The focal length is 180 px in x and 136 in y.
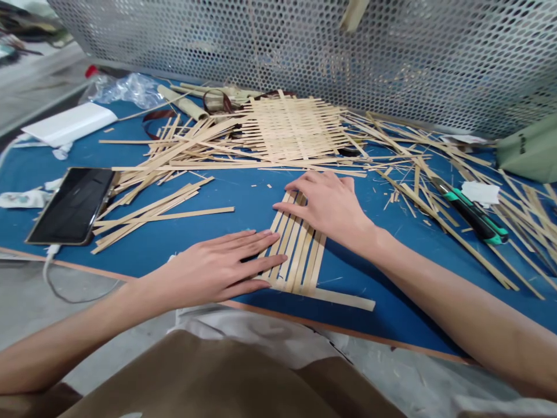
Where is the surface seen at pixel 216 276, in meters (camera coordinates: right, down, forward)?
(-0.066, 0.096, 0.188)

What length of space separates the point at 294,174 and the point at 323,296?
0.856 ft

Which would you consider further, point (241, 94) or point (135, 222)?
point (241, 94)

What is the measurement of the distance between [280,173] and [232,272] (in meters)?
0.244

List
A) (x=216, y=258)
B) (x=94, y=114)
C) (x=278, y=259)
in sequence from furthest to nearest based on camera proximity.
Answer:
(x=94, y=114)
(x=278, y=259)
(x=216, y=258)

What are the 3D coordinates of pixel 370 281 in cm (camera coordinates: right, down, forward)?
(12.8, 13.6, 27.1)

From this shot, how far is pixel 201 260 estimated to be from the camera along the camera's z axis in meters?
0.197

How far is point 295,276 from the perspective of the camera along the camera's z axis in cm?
25.6

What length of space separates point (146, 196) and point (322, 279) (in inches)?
12.73

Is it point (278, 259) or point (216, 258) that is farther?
point (278, 259)

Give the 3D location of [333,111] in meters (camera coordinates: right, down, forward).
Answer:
(0.115, -0.277, 0.409)

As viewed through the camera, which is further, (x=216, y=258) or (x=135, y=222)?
(x=135, y=222)

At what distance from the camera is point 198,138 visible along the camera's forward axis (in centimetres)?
34.1

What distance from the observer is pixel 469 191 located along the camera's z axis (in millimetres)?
396

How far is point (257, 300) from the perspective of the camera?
0.777 feet

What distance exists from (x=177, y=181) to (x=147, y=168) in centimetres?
5.5

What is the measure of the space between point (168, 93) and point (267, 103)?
229 mm

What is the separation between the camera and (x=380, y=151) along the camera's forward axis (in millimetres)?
432

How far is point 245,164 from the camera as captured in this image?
1.141ft

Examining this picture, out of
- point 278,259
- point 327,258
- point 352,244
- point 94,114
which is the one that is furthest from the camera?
point 94,114

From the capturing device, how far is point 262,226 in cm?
29.0

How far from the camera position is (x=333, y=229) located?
23.4cm

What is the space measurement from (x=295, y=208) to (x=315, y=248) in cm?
8.7
